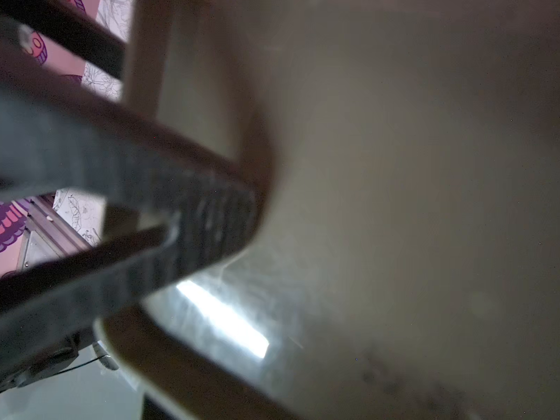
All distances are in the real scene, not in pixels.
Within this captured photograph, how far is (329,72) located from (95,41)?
7.4 cm

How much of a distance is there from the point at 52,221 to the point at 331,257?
61.0 centimetres

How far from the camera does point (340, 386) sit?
0.047 metres

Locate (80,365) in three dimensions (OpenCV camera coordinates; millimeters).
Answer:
(-355, 258, 417)

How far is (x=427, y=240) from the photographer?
0.133 ft

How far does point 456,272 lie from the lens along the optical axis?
40 millimetres

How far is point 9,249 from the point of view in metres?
0.477

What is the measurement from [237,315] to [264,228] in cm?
2.0

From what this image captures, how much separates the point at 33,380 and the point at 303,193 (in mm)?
402

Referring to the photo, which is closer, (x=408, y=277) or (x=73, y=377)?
(x=408, y=277)

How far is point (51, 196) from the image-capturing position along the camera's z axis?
45.8 cm

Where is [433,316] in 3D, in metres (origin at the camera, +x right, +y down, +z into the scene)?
(0.026, 0.017, 0.041)

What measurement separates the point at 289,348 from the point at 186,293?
2.7 centimetres

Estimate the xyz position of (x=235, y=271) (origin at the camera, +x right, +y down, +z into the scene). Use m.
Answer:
(-0.010, 0.013, 0.054)

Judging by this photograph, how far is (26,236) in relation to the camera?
1.576ft

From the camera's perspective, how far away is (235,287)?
5.3cm

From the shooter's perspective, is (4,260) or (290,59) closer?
(290,59)

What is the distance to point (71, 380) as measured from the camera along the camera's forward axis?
0.438 metres

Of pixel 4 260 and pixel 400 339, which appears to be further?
pixel 4 260

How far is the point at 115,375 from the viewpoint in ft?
1.271

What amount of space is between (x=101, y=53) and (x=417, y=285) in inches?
4.04
